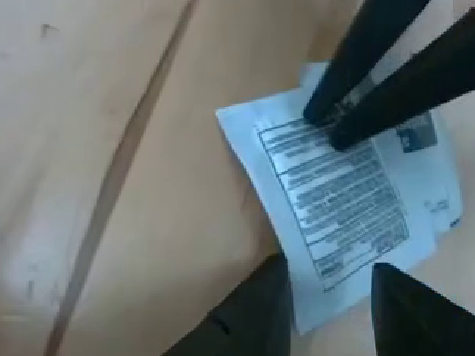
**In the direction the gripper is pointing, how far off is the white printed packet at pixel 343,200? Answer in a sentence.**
Moving straight along its axis, the tool tip reaches the level of the white printed packet at pixel 343,200 after 21mm.

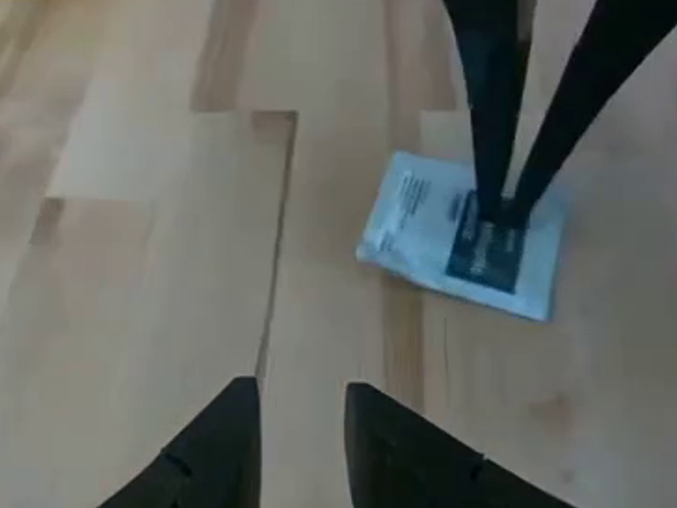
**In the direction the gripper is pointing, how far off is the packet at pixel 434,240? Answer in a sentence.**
Moving straight along its axis, the tool tip reaches the level of the packet at pixel 434,240 after 84mm.

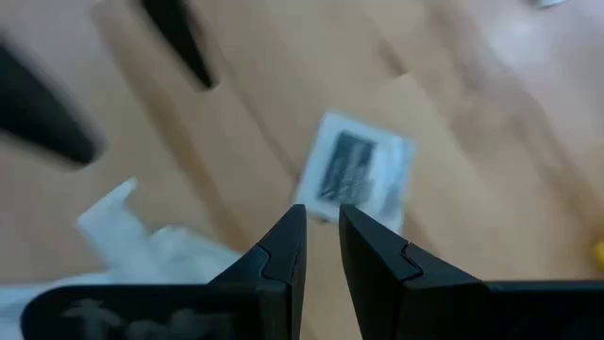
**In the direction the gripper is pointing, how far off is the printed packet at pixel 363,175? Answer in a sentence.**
Moving straight along its axis, the tool tip reaches the level of the printed packet at pixel 363,175 after 50mm.

